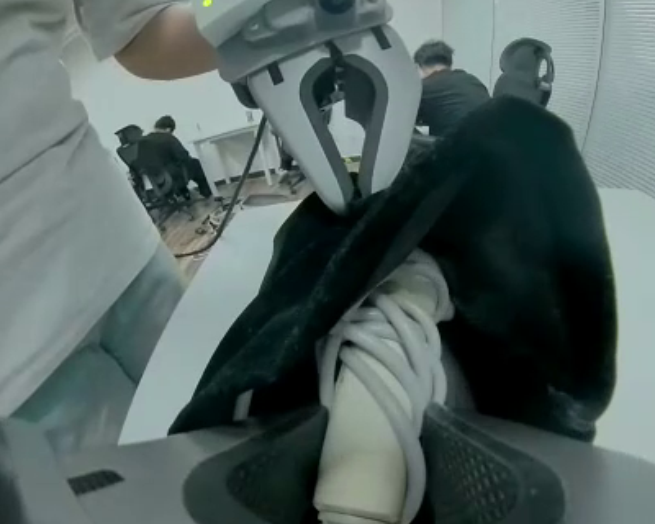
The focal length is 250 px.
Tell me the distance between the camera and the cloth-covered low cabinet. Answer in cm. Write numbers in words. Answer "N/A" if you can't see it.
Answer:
N/A
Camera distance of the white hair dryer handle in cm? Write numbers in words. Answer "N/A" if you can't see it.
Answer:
six centimetres
